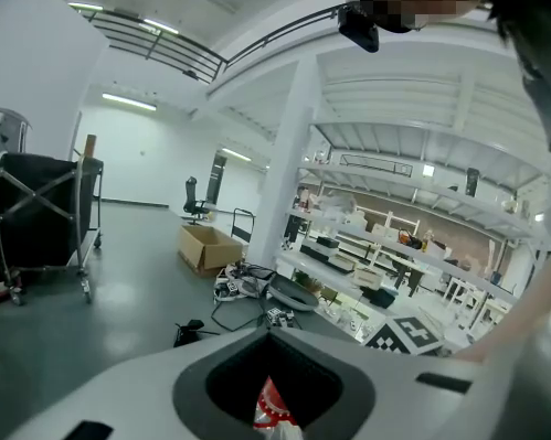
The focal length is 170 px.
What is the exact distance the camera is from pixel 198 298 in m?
1.081

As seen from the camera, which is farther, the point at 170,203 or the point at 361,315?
the point at 170,203

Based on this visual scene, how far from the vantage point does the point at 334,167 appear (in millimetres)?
1371

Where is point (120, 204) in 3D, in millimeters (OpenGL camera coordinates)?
(-4064, 548, -3489)

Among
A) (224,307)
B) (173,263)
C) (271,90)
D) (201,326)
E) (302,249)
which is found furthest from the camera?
(271,90)

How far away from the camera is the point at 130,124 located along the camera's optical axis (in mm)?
3344

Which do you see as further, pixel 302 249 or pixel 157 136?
pixel 157 136

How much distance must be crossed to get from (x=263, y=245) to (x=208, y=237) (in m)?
0.807

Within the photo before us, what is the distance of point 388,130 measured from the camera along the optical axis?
1.222m

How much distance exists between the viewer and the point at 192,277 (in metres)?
1.343

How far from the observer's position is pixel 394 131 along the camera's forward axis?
3.905 feet

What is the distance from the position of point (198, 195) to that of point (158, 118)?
8.719 feet

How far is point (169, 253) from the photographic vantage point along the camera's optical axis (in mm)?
1683

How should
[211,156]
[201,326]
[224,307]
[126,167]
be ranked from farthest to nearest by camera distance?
1. [211,156]
2. [126,167]
3. [224,307]
4. [201,326]

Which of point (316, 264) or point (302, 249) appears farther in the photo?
point (302, 249)

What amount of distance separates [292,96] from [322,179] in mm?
972

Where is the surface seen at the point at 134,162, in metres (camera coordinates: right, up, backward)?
(-3.798, 1.697, -3.690)

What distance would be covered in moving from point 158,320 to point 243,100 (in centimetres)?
409.5

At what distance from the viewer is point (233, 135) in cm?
571.8

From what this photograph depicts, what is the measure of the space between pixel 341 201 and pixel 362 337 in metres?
1.301

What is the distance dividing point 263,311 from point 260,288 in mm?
181

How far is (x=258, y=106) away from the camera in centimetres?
347.6

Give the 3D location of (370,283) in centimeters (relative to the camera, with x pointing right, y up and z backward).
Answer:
(76.1, -48.9, -116.6)
